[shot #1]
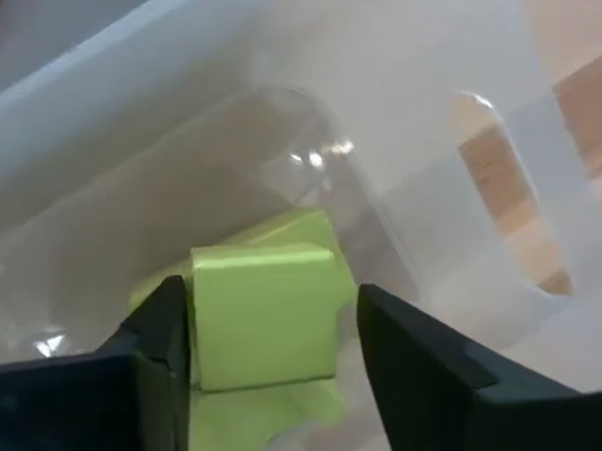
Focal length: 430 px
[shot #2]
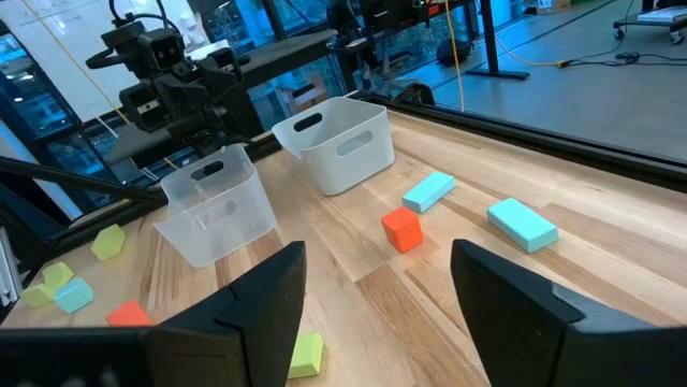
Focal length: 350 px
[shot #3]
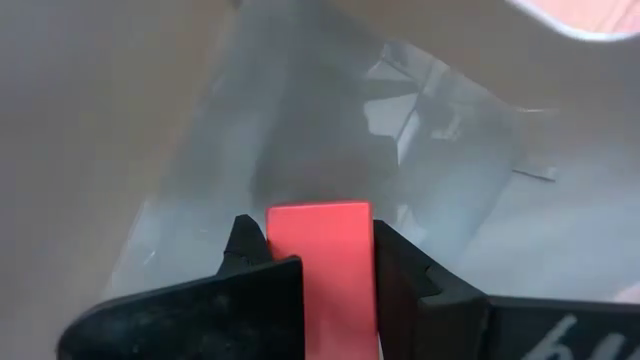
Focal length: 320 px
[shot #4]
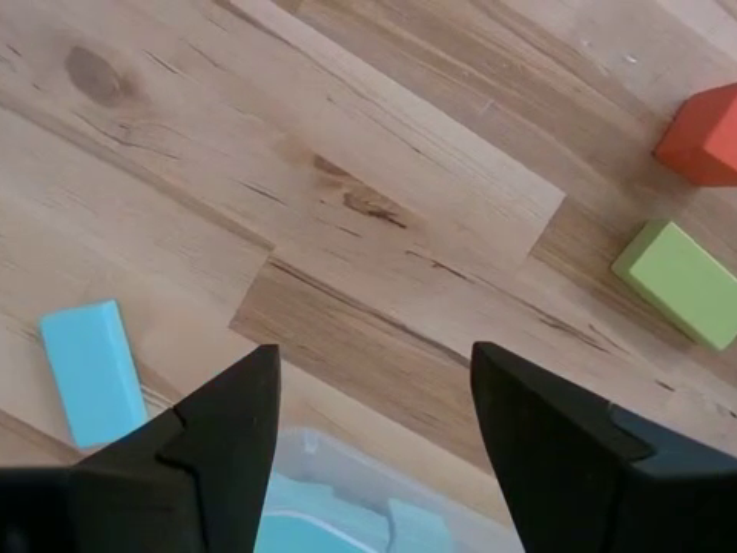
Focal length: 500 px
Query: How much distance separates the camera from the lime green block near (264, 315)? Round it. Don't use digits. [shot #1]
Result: nine centimetres
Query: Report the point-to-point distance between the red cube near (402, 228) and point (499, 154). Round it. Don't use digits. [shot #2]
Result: twenty centimetres
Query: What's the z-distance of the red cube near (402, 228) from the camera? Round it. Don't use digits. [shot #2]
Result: thirty-four centimetres
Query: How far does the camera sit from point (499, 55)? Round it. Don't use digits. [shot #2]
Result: three hundred eighty-three centimetres
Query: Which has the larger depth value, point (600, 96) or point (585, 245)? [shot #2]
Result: point (600, 96)
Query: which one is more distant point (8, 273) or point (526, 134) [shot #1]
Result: point (526, 134)
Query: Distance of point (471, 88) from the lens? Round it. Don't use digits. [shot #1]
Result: seventeen centimetres
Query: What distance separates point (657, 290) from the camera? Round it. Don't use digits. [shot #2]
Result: twenty-three centimetres
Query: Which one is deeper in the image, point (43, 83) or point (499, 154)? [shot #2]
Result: point (43, 83)
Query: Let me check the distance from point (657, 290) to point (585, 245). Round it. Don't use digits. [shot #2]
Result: six centimetres
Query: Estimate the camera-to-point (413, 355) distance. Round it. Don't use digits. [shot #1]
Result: eight centimetres
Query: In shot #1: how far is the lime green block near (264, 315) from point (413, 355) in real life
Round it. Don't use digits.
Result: three centimetres
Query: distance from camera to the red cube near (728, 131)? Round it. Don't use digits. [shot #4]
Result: twenty-one centimetres
